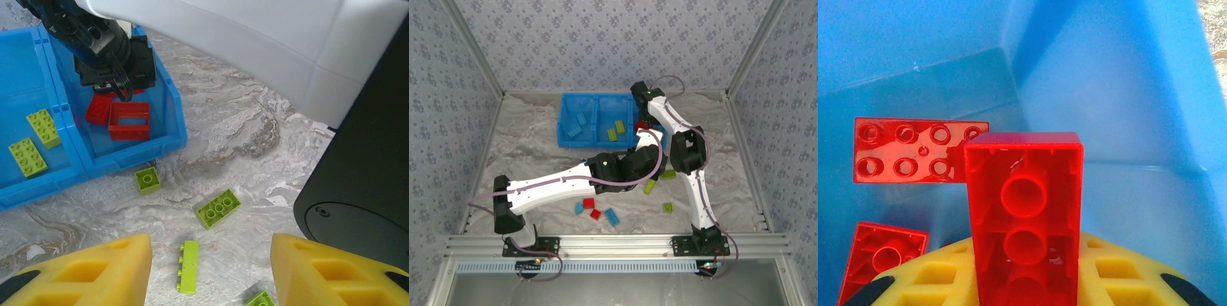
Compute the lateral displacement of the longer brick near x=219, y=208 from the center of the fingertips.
right 1.3 centimeters
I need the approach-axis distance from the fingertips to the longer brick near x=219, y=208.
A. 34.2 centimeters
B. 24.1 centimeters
B
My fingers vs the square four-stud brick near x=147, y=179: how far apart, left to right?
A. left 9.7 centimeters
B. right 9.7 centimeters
A
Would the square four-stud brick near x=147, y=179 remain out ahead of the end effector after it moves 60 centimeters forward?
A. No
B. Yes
A
